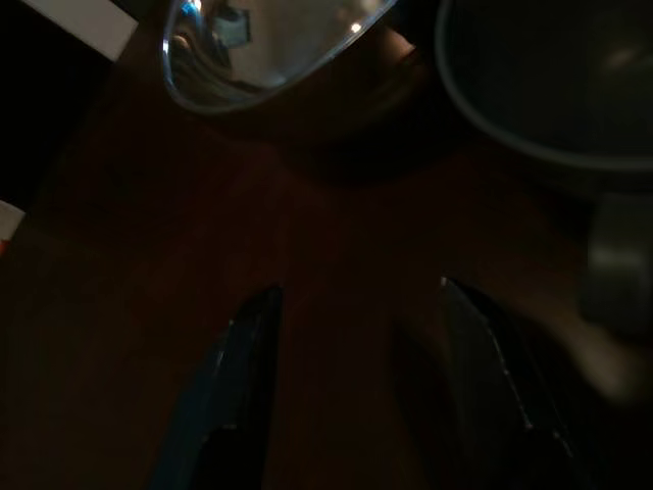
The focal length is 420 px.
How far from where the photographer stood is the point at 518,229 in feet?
0.441

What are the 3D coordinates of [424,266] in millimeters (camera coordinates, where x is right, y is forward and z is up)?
(34, 148, -9)

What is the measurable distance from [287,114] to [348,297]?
72mm

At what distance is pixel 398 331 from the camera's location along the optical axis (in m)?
0.142

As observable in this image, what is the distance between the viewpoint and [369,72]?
0.135m

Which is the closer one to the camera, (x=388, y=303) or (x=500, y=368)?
(x=500, y=368)

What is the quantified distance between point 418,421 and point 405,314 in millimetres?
35

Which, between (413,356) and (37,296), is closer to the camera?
(413,356)

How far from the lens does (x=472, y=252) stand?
14.0 centimetres

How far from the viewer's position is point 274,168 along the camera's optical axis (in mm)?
225

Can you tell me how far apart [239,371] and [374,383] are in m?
0.074

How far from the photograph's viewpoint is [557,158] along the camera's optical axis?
0.084 m

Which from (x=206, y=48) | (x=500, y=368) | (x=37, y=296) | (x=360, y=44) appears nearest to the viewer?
(x=500, y=368)

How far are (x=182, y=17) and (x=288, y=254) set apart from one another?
137mm

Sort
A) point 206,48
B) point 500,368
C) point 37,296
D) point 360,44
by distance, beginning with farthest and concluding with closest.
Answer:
1. point 37,296
2. point 206,48
3. point 360,44
4. point 500,368

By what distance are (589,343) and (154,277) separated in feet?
0.760

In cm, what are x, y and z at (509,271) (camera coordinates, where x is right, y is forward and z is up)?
(5.8, 13.1, -0.9)

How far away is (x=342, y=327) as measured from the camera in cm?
15.6

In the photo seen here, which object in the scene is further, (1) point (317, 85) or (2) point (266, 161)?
(2) point (266, 161)

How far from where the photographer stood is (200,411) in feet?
0.217

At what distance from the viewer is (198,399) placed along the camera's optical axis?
0.223ft

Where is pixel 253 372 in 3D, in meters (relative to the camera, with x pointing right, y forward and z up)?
(-0.014, 0.074, -0.023)

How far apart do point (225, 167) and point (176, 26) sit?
80 millimetres
